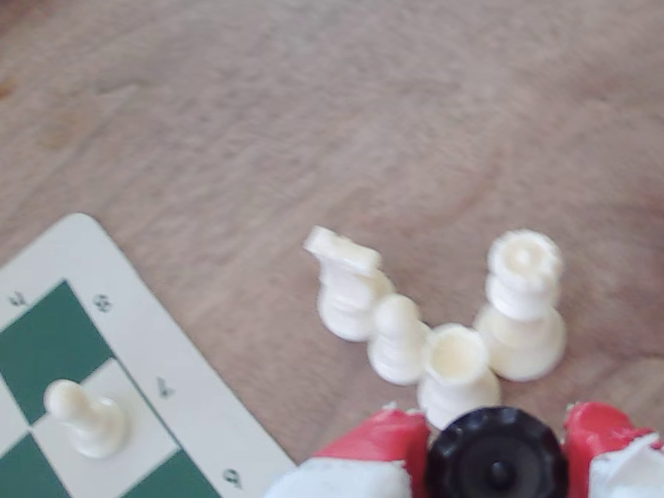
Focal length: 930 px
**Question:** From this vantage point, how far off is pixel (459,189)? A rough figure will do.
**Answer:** 29 cm or so.

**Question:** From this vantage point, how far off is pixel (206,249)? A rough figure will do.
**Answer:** 29 cm or so.

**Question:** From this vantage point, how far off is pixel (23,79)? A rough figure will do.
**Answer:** 35 cm or so.

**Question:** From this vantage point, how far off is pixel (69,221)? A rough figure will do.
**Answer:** 30 cm or so.

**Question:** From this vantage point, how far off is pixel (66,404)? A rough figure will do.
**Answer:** 24 cm or so.

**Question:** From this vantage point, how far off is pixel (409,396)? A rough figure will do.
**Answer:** 25 cm or so.

